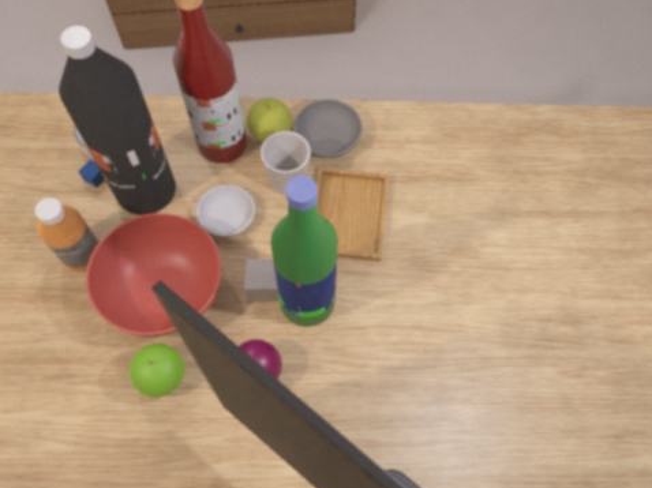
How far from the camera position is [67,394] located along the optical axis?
876 mm

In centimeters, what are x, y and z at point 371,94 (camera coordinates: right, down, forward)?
(15.3, -49.8, 227.0)

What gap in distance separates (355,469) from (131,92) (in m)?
0.540

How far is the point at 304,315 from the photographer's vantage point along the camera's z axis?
875 millimetres

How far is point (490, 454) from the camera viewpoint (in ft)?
2.765

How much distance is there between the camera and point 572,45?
7.785ft

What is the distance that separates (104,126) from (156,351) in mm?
274

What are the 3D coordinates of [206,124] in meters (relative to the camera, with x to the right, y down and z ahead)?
(-0.163, -0.163, 0.941)

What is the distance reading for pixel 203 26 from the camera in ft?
2.673

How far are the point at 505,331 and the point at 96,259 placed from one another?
55.2 centimetres

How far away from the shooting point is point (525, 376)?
0.887 metres

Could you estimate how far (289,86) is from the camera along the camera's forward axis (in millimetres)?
2281

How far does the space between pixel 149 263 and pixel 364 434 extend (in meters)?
0.374

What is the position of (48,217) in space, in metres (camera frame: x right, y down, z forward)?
(-0.335, -0.032, 0.839)

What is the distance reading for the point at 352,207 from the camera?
994 mm

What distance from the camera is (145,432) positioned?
855mm
